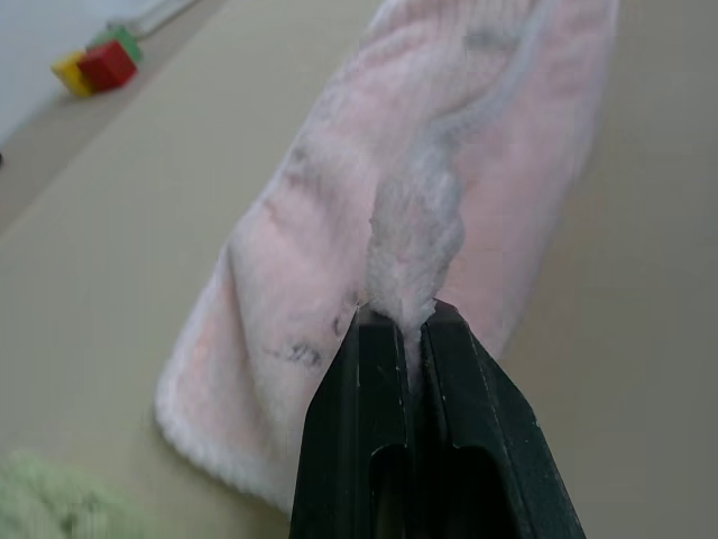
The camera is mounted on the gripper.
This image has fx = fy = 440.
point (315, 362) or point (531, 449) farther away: point (315, 362)
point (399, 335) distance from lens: 3 in
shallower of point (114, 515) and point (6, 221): point (114, 515)
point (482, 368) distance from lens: 3 in
